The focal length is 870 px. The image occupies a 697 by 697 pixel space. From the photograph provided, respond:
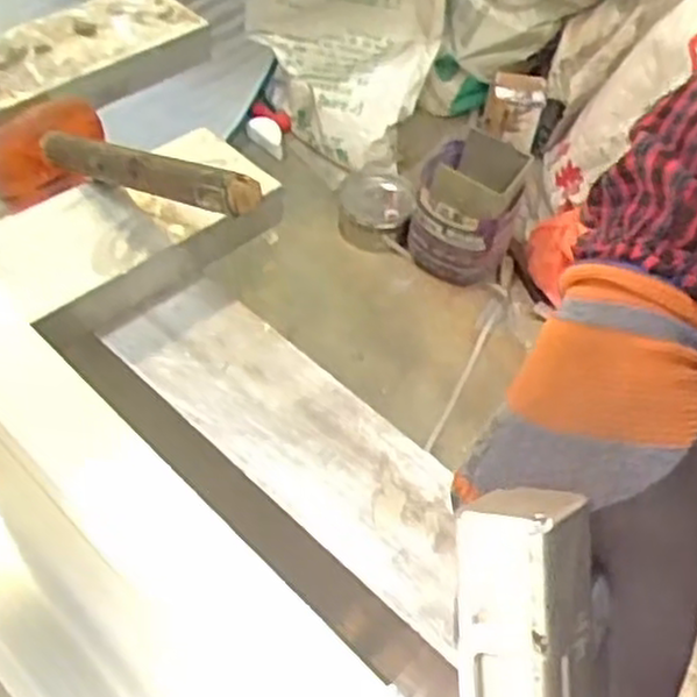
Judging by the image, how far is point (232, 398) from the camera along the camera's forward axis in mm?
604

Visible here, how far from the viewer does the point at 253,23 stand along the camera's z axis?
1790mm

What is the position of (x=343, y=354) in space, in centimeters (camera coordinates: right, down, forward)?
(-0.9, 1.1, 162.7)

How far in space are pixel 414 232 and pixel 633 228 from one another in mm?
1371

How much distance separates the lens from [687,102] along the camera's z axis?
331 mm

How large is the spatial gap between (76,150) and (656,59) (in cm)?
125.8

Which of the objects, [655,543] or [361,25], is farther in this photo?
[361,25]

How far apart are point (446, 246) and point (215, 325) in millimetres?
1067

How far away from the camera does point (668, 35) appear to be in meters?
1.537

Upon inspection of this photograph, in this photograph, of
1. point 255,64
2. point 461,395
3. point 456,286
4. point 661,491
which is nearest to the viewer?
point 661,491

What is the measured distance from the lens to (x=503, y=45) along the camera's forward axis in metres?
1.808

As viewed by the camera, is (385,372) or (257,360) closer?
(257,360)

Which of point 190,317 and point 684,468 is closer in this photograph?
point 684,468

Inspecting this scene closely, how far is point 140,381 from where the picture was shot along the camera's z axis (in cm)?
60.5

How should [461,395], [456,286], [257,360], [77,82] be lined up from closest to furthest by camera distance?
1. [257,360]
2. [77,82]
3. [461,395]
4. [456,286]

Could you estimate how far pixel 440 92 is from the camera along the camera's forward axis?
2.031 metres

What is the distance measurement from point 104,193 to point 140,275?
76 mm

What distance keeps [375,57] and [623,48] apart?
50.4 cm

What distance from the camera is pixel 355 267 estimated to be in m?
1.695

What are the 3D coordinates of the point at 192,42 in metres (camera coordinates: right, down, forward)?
(-0.146, -0.286, 0.819)

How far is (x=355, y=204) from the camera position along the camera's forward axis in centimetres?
175.5

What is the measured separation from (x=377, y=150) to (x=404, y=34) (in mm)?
247

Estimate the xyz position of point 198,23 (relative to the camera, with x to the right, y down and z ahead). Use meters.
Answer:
(-0.142, -0.307, 0.828)
